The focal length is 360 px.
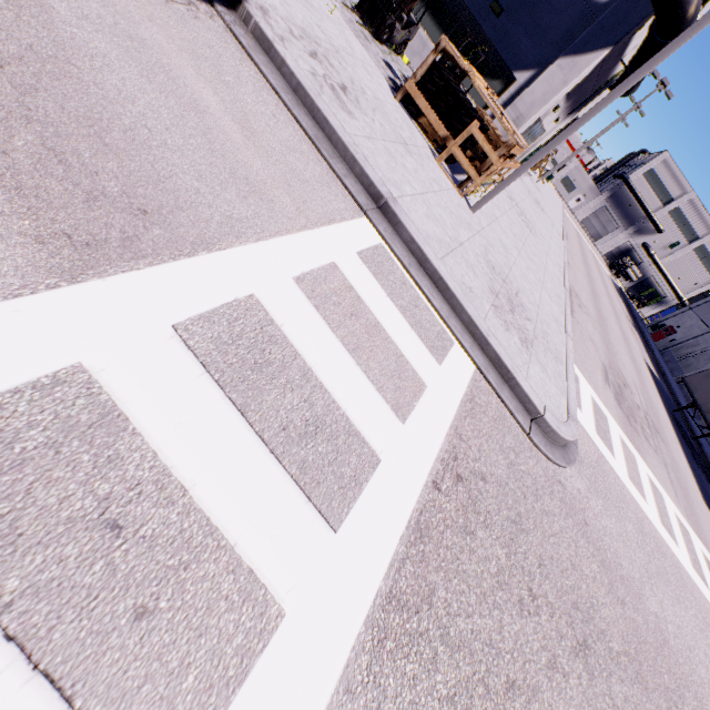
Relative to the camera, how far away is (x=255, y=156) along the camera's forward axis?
13.5 feet

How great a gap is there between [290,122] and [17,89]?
334cm

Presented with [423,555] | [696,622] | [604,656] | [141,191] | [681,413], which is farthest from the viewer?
[681,413]

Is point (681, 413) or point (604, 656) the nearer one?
point (604, 656)

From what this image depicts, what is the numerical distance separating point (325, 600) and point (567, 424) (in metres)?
5.68

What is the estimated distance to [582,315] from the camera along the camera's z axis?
51.7 ft

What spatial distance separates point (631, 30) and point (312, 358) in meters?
15.8

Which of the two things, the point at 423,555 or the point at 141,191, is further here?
the point at 423,555

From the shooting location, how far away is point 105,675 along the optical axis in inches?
59.9

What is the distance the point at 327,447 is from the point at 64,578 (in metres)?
1.70

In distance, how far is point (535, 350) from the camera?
23.7ft

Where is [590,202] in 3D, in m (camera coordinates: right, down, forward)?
(43.87, -28.39, 66.06)

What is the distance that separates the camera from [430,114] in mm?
8922

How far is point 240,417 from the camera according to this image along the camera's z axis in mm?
2484

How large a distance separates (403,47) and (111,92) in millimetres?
14409

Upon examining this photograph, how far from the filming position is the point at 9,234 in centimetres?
204

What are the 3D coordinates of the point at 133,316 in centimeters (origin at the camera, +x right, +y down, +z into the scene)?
(-144, -25, 231)

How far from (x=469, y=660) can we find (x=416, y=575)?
0.79 meters

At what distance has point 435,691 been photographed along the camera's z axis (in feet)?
8.28

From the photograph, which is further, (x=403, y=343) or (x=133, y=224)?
(x=403, y=343)

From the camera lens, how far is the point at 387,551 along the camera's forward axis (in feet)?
9.20

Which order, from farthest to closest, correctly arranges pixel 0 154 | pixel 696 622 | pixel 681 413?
pixel 681 413, pixel 696 622, pixel 0 154

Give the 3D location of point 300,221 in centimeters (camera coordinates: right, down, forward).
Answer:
(-64, -155, 412)
